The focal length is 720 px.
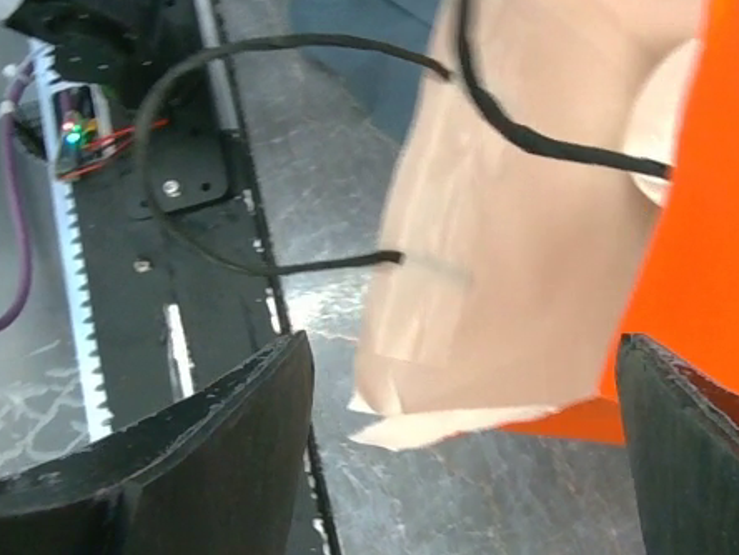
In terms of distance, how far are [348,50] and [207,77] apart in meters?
0.10

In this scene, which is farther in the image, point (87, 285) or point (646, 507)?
point (87, 285)

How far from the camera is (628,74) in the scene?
0.35m

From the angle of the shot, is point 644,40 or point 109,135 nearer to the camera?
point 644,40

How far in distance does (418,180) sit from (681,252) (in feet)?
0.40

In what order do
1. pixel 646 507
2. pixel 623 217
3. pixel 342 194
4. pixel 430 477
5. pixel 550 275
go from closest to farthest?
pixel 646 507 → pixel 550 275 → pixel 623 217 → pixel 430 477 → pixel 342 194

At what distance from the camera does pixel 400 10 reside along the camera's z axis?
47.5cm

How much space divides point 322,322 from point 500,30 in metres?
0.23

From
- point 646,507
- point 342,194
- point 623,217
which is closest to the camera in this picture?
point 646,507

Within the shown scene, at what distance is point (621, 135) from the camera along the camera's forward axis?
35.3cm

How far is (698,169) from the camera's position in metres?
0.18

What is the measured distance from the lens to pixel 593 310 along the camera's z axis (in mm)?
352

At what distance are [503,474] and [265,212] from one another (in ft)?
0.74

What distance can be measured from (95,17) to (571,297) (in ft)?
0.91

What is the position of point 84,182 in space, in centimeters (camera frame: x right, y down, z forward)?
(-18.5, -6.3, 50.4)

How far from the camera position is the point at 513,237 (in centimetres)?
31.4

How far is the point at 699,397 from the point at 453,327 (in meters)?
0.20

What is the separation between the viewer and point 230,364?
0.47 metres

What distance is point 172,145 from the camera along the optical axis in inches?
19.46

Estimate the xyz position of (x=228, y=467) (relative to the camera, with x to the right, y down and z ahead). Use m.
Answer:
(-0.018, 0.025, 0.100)

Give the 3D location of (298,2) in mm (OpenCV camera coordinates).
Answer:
(-47, -188, 500)

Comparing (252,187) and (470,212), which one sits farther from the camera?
(252,187)

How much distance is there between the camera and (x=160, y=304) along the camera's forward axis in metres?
0.48
